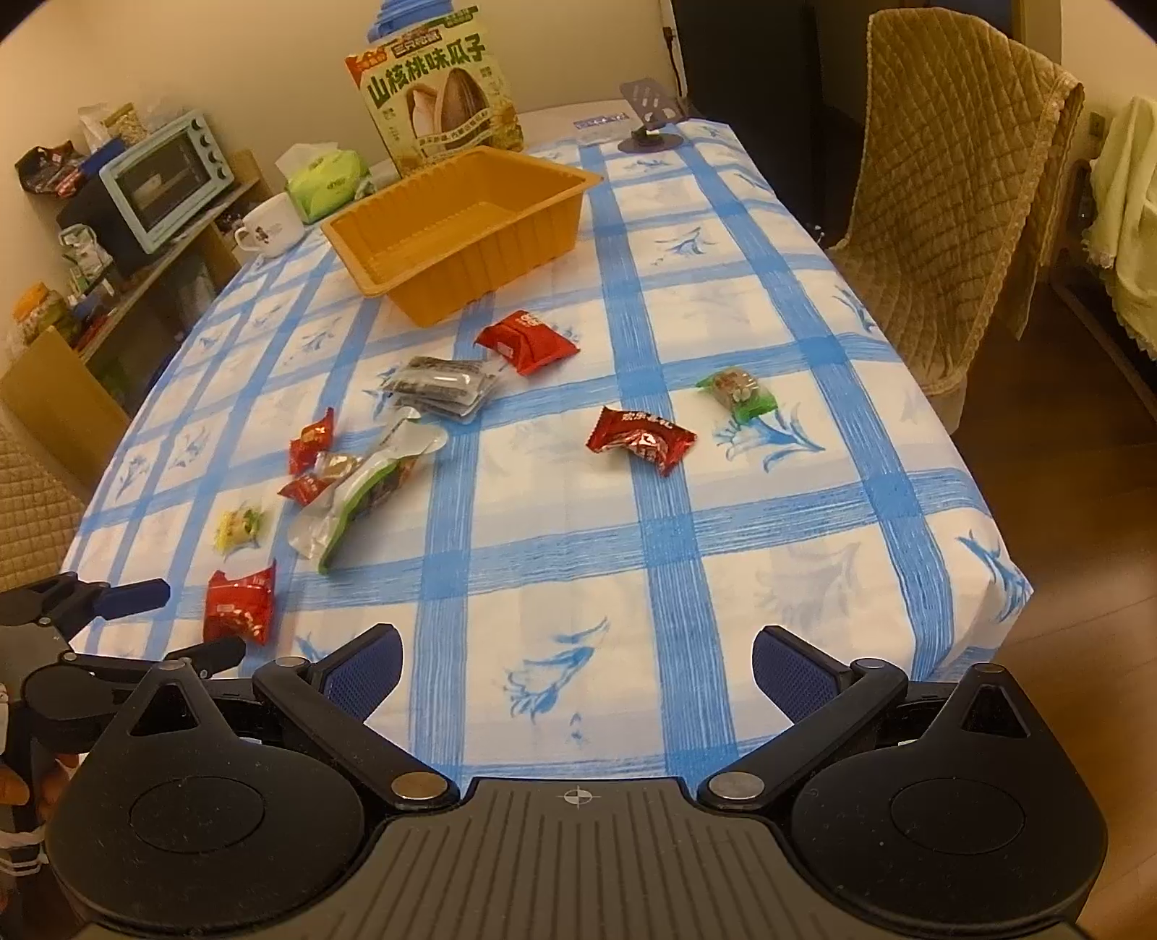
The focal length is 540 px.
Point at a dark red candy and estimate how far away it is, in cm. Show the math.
Pixel: (640, 438)
Endpoints: (595, 423), (685, 454)
Size in the image = sqrt((685 - 595)^2 + (454 - 423)^2) = 95 px
True size: about 5.2 cm
Depth = focal length * true size / size in the image = 540 * 5.2 / 95 = 29.6 cm
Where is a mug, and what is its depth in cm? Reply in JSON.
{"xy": [272, 223], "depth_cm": 65.1}
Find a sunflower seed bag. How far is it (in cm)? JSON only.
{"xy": [434, 105], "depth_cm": 58.3}
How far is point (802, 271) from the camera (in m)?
0.363
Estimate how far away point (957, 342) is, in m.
0.669
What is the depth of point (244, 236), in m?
0.668
